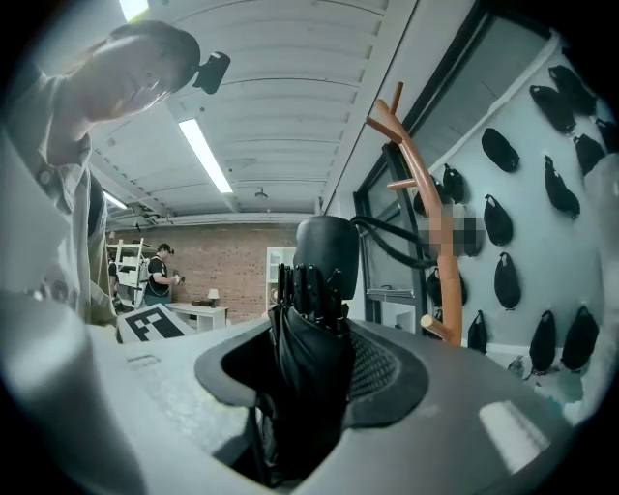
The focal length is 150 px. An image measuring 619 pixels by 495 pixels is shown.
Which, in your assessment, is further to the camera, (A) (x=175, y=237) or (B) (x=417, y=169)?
(A) (x=175, y=237)

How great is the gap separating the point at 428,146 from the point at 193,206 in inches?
159.35

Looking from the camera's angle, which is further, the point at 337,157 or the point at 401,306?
the point at 337,157

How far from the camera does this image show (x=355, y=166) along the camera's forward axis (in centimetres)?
168.6

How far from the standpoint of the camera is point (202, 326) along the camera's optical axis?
2130 mm

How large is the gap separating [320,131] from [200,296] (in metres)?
3.586

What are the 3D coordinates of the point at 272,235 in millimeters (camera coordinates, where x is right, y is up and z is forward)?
(-767, 255, 3083)

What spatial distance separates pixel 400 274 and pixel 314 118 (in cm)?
182.4

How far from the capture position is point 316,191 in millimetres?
2653

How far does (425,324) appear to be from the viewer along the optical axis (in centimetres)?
13.5

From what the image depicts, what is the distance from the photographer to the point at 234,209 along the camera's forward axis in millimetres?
2825

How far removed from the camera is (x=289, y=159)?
73.46 inches

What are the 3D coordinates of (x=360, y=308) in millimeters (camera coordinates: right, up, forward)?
(686, -812, 1794)

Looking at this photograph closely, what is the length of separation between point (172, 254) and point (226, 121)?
3142mm

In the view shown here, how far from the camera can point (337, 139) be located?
155.3 cm

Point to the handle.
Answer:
(395, 250)

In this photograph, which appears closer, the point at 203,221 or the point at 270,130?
the point at 270,130

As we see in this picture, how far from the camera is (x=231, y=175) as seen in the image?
6.783ft
